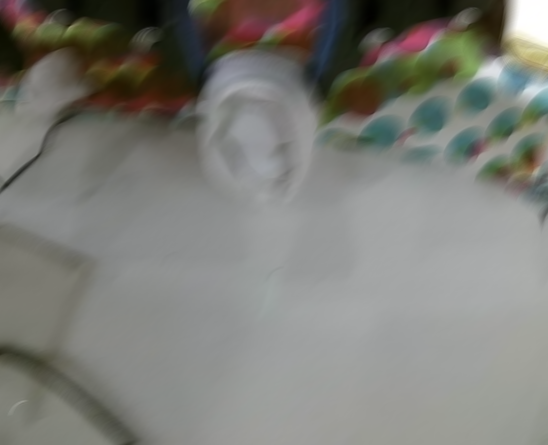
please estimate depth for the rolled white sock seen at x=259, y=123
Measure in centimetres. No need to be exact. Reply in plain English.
The depth is 10 cm.

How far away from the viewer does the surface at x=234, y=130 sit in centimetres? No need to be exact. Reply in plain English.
The surface at x=234, y=130 sits about 10 cm away.

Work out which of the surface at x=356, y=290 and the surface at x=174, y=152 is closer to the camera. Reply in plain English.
That's the surface at x=356, y=290.

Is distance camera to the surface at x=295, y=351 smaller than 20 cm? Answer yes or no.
Yes

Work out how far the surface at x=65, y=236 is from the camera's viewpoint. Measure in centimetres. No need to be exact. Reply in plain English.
It's roughly 11 cm from the lens.

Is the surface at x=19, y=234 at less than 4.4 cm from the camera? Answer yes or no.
No

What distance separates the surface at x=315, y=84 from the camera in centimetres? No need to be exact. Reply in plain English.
I'd say 10 cm.

